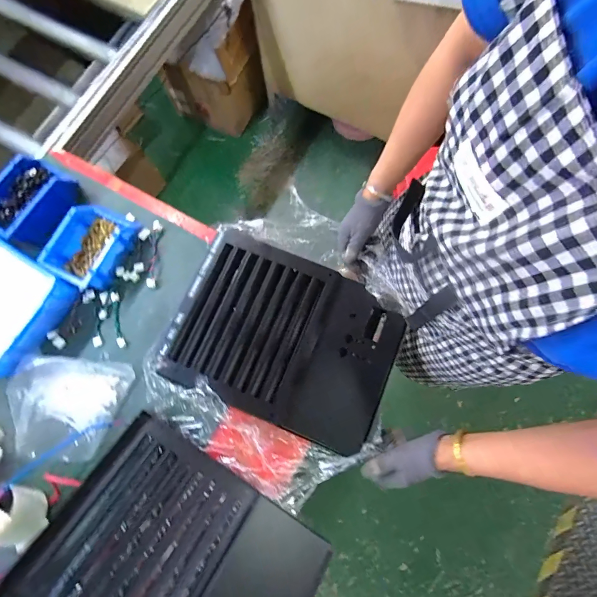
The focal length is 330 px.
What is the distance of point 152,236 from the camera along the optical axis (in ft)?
2.12

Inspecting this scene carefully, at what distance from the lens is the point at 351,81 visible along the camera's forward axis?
4.368 feet

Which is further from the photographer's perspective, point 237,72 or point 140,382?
point 237,72

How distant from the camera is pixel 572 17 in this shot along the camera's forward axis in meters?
0.20

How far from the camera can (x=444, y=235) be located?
0.996 feet

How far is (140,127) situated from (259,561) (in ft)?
5.21

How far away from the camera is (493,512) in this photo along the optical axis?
1242mm

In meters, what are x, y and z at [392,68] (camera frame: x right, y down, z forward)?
(0.370, -0.909, 1.308)

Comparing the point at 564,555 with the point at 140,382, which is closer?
the point at 140,382

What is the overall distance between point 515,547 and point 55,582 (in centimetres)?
143.0

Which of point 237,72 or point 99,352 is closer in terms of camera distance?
point 99,352

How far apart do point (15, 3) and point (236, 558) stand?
131.6 cm

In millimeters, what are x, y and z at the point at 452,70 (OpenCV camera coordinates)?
(194, -288, 418)

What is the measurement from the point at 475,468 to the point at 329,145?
144.8 centimetres

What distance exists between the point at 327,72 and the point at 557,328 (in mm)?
1372

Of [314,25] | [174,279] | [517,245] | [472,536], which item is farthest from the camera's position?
[472,536]

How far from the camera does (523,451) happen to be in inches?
16.01

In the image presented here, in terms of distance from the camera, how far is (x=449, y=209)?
322 millimetres

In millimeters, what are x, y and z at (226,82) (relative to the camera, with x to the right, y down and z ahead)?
(-281, -844, 1292)

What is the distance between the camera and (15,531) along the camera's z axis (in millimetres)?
525

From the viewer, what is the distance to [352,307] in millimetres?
602

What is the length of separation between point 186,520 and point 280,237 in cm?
50.4

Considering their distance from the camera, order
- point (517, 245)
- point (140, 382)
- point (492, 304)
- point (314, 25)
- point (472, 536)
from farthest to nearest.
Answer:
1. point (472, 536)
2. point (314, 25)
3. point (140, 382)
4. point (492, 304)
5. point (517, 245)
